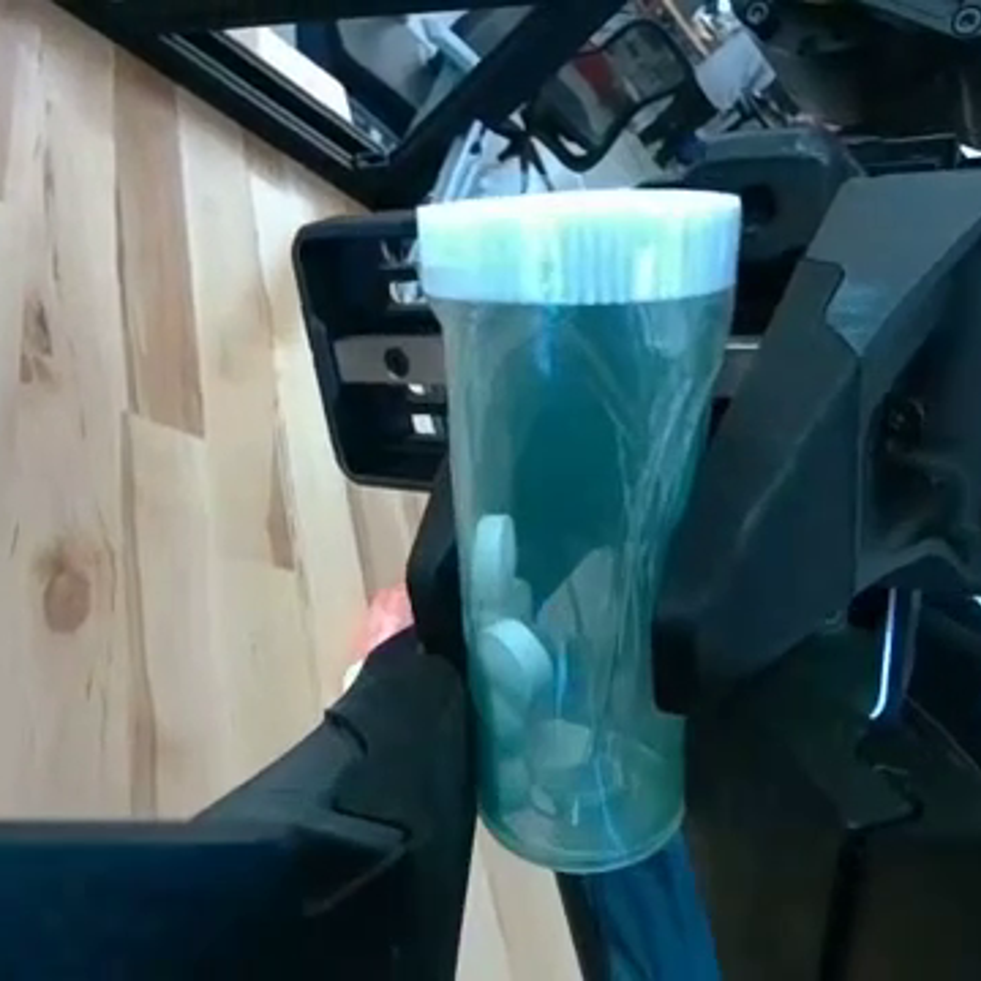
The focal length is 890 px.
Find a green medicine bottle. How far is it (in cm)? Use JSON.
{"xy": [568, 546], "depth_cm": 8.3}
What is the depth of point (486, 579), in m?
0.087
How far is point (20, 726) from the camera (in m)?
0.291
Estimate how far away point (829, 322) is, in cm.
9.9
